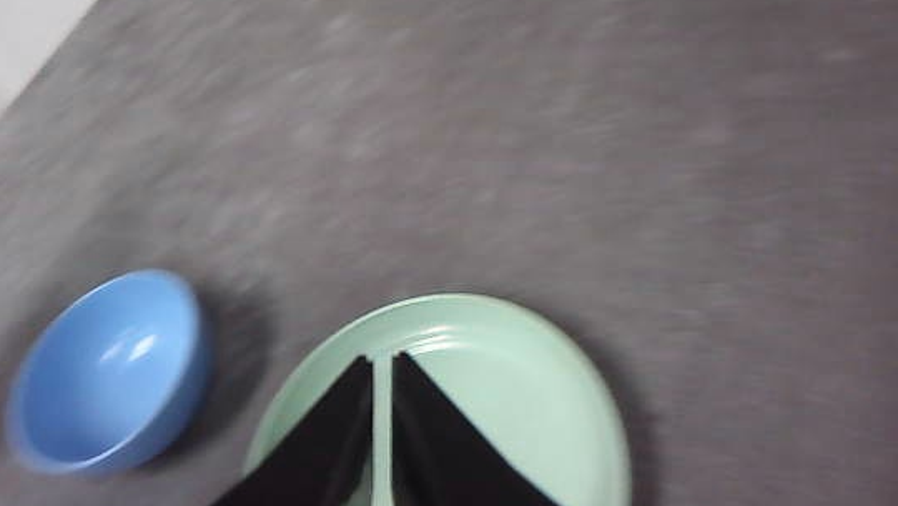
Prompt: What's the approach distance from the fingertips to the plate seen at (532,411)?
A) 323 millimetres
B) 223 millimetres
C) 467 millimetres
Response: B

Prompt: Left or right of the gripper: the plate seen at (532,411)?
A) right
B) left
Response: A

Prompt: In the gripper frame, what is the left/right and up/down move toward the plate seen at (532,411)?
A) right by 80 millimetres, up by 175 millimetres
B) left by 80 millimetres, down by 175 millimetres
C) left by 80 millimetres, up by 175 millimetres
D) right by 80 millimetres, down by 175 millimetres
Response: D

